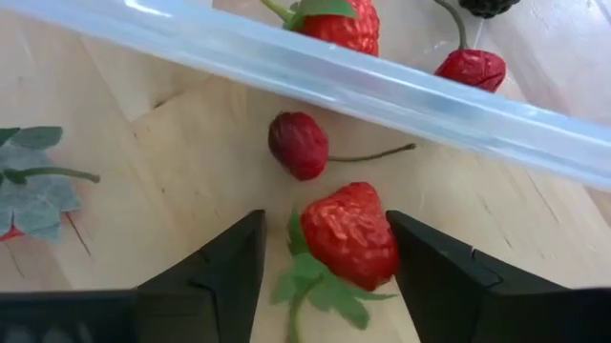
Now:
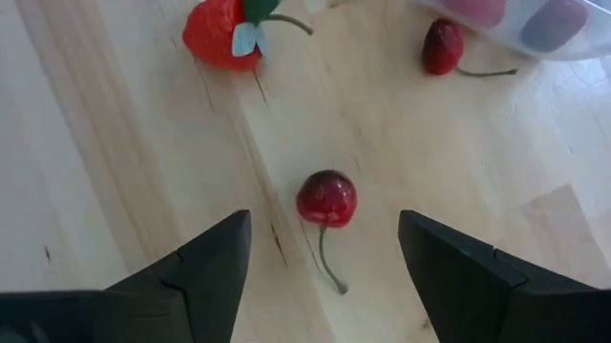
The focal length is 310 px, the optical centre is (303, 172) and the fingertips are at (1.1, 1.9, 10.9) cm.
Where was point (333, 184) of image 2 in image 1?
out of view
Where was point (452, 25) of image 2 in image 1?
[301, 119]
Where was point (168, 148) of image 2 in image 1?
out of view
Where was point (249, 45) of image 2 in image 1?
[4, 224]
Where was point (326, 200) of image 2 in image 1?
out of view
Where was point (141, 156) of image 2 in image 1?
out of view
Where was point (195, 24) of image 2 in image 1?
out of view
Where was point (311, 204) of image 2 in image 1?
out of view
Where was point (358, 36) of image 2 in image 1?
[198, 139]
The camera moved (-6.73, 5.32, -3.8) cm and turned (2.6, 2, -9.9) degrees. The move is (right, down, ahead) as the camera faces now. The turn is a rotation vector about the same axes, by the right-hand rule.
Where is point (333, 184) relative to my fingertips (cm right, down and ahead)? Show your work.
Same point in image 1: out of view, so can't triangulate
Depth ≈ 12.3 cm
Right of the camera = (x - centre x) * depth / focal length = (333 - 303) * 12.3 / 310 = 1.2 cm
Down from the camera = (y - centre y) * depth / focal length = (184 - 172) * 12.3 / 310 = 0.5 cm
Offset = (right, down, depth) - fingertips = (1.2, 0.5, 12.3) - (1.1, 1.9, 10.9) = (0.1, -1.4, 1.4) cm
Between the fingers? no
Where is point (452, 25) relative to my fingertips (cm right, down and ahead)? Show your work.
Same point in image 1: (301, 119)
Lens distortion: small
Without the rotation = (301, 119) rotated by (-2.6, -2, 9.9) degrees = (298, 133)
Disparity in x = 298 - 452 = -154 px
Pixels from centre = 298 - 303 = -5 px
Depth = (focal length * move right - pixels from centre * move ahead) / disparity = (310 * (-6.73) - (-5) * (-3.8)) / (-154) = (-2086.3 - 19) / (-154) = -2105.3 / (-154) = 13.7 cm
Right of the camera = (x - centre x) * depth / focal length = (452 - 303) * 13.7 / 310 = 6.6 cm
Down from the camera = (y - centre y) * depth / focal length = (25 - 172) * 13.7 / 310 = -6.5 cm
Offset = (right, down, depth) - fingertips = (6.6, -6.5, 13.7) - (1.1, 1.9, 10.9) = (5.5, -8.4, 2.8) cm
Between the fingers? no
